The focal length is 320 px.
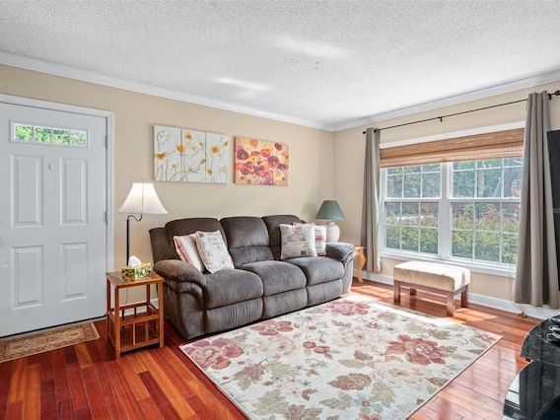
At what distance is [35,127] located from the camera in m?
2.75

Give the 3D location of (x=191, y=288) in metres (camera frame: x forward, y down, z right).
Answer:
(2.60, 0.65, -0.74)

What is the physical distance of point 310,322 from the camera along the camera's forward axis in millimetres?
3068

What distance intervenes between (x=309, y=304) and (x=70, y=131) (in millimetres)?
2976

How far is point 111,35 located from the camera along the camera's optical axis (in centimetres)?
237

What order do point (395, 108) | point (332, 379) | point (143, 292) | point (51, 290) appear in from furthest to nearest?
point (395, 108) → point (143, 292) → point (51, 290) → point (332, 379)

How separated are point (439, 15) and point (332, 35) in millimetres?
719

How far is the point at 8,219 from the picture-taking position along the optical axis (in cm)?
264

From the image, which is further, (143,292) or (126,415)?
(143,292)

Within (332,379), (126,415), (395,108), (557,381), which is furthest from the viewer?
(395,108)

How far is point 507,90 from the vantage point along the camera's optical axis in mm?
3480

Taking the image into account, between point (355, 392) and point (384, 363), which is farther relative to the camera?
point (384, 363)

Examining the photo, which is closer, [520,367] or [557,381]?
[557,381]

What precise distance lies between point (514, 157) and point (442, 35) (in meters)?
1.81

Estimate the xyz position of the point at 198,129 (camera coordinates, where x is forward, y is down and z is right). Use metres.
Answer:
(3.78, -0.97, -0.99)

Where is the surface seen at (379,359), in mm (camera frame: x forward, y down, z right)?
(2380, 1113, 734)

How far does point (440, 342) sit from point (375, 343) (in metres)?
0.54

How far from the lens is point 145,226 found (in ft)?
11.1

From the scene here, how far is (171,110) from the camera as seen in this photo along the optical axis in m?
3.57

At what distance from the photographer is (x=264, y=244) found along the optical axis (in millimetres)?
3906

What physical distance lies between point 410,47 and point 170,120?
253cm

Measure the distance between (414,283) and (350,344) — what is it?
53.6 inches

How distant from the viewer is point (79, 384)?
201 cm
